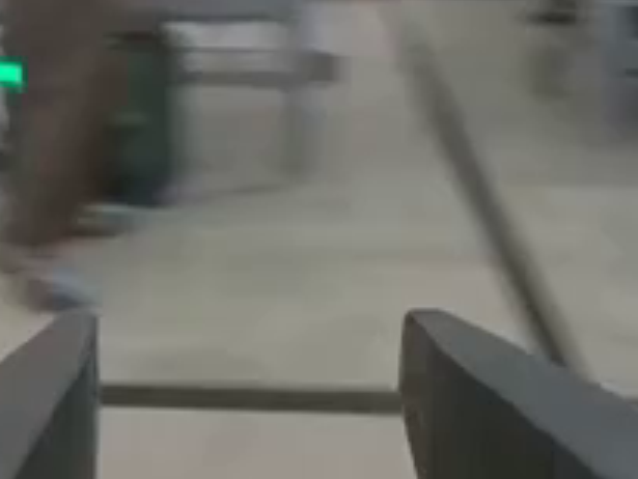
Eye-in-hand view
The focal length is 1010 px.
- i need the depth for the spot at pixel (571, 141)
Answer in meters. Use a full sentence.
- The spot at pixel (571, 141) sits 3.259 m from the camera.
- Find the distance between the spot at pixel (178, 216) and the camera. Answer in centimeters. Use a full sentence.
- From the viewpoint of this photo, the spot at pixel (178, 216) is 264.8 cm away.
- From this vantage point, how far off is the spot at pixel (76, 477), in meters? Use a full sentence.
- Looking through the camera, the spot at pixel (76, 477) is about 0.088 m away.
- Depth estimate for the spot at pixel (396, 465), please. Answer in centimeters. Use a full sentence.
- The spot at pixel (396, 465) appears at a camera distance of 175.4 cm.
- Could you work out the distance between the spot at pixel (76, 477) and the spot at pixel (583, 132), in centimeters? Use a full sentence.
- Measured point to point, the spot at pixel (76, 477) and the spot at pixel (583, 132) are 338.4 cm apart.
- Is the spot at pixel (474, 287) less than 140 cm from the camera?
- No.
